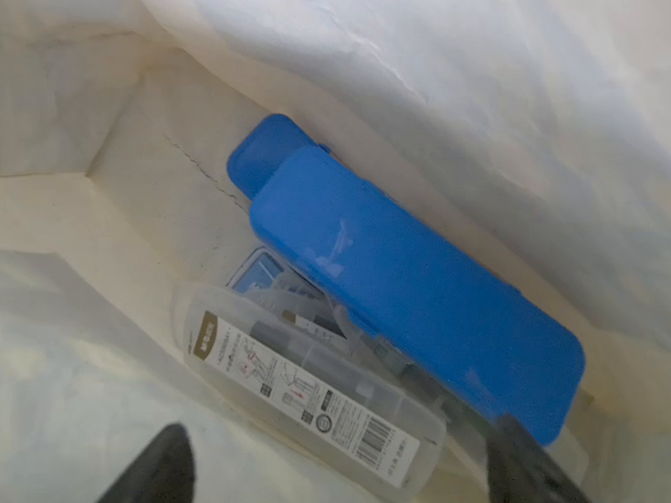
1. Check which of the spot at pixel [613, 57] and the spot at pixel [99, 81] is farther from the camera.
the spot at pixel [99, 81]
2. Please estimate how far the spot at pixel [633, 455] lies from the spot at pixel [559, 175].
~160 mm
3. Quick sanity check: the spot at pixel [594, 458] more than 450 mm out from the camera?
no
4. If I'm looking through this camera, how far away is the spot at pixel [349, 38]?
~167 mm
5. Which has the lower depth value, the spot at pixel [609, 4] or the spot at pixel [559, 175]?
the spot at pixel [609, 4]
6. distance from camera to the spot at pixel [633, 455]?
~222 mm
7. Could you work out the distance between the spot at pixel [99, 81] and the spot at pixel [609, 4]?
~277 mm
8. how far away is the spot at pixel [613, 57] from the spot at pixel [349, 38]
~110 mm
